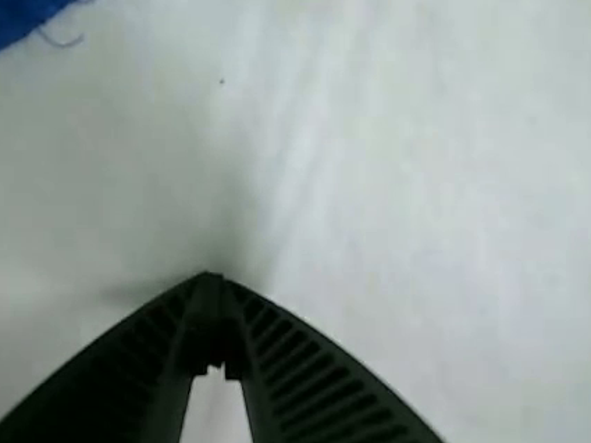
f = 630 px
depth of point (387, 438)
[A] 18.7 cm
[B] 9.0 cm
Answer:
B
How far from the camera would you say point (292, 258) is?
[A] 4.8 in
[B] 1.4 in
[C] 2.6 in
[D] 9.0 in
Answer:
A
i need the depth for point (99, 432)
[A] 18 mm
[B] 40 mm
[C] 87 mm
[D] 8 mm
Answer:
C
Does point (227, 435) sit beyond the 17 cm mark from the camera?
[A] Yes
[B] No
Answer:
B
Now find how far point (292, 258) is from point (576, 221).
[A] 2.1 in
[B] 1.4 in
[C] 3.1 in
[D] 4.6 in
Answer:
A
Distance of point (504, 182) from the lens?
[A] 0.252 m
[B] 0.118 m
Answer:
B
